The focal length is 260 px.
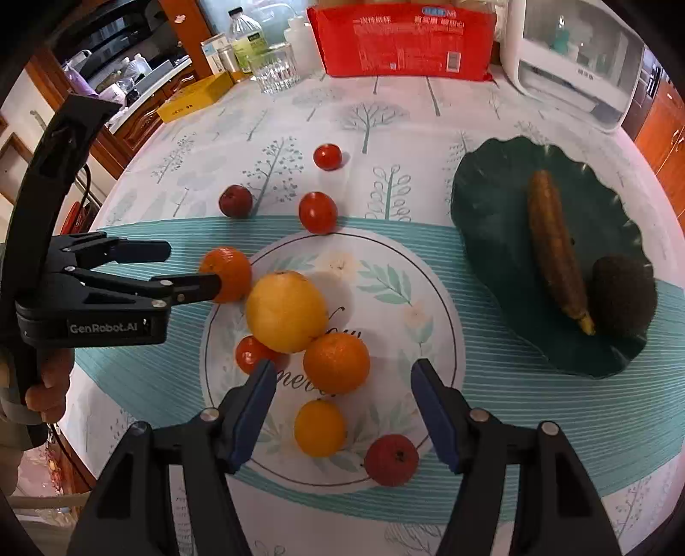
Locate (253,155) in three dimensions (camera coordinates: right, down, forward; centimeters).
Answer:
(-11.1, -17.1, 27.6)

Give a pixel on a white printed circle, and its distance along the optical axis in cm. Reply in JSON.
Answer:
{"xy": [428, 300], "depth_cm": 17.9}

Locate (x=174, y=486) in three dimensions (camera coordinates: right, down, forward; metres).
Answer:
(-0.153, 0.174, 0.151)

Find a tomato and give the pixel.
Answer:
(253, 355)

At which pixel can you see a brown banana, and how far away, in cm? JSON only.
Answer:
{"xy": [552, 244], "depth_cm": 13.7}

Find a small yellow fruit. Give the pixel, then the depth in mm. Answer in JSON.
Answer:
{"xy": [319, 428], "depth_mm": 137}

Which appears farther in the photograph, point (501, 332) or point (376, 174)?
point (376, 174)

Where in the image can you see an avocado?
(621,295)

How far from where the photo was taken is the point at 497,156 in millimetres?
193

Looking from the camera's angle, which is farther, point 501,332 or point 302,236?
point 302,236

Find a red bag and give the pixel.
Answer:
[403, 43]

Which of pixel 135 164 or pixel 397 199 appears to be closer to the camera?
pixel 397 199

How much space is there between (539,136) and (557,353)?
0.966ft

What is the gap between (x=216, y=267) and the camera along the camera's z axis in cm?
17.8

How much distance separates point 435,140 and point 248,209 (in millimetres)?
211

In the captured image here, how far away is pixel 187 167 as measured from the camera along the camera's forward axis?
0.302 meters

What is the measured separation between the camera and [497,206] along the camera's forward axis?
18.4cm

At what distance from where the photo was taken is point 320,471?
14.8 centimetres

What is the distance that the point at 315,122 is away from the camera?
0.927ft

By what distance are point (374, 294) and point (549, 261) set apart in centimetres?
13.1

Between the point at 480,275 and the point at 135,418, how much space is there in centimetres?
33.1

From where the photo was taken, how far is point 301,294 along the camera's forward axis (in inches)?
5.91

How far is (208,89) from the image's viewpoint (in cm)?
36.4
